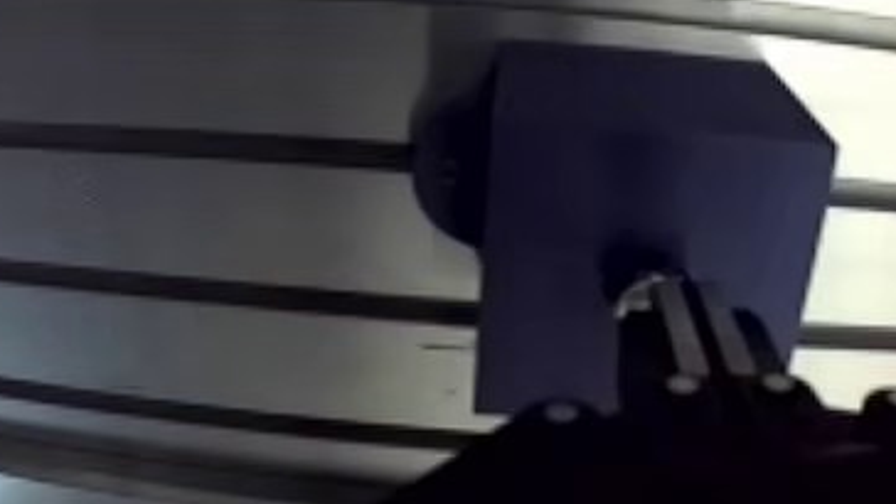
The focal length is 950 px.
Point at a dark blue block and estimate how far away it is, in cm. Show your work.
Pixel: (660, 148)
Endpoints: (486, 226), (815, 242)
Apparent size = sqrt((815 - 486)**2 + (242 - 226)**2) = 329 px
True size ~ 7.2 cm
Distance from the camera = focal length * true size / apparent size = 950 * 7.2 / 329 = 20.8 cm
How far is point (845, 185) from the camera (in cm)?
27.7
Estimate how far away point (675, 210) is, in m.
0.199
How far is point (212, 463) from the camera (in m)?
0.322
